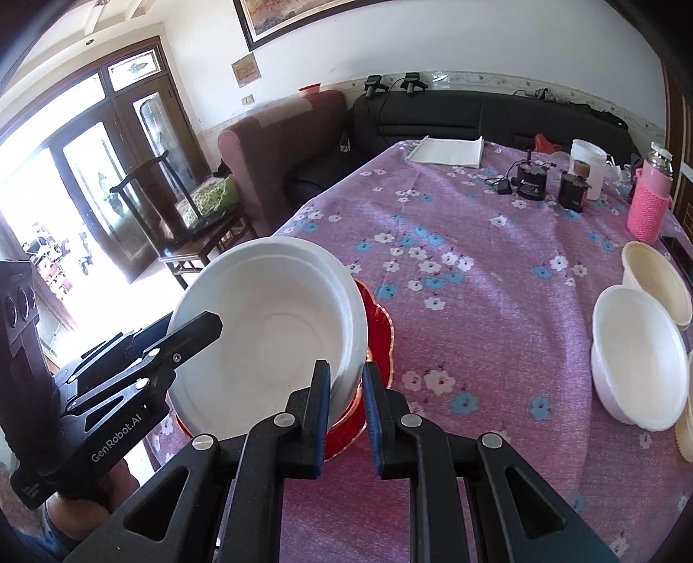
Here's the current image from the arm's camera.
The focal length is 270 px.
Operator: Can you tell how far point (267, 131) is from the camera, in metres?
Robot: 1.145 m
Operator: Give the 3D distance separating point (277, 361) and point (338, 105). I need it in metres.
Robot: 1.918 m
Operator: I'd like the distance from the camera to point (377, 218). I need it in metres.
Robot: 0.394 m
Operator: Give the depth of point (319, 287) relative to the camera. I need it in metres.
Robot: 0.158 m
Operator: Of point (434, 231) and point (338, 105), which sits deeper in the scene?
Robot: Point (338, 105)
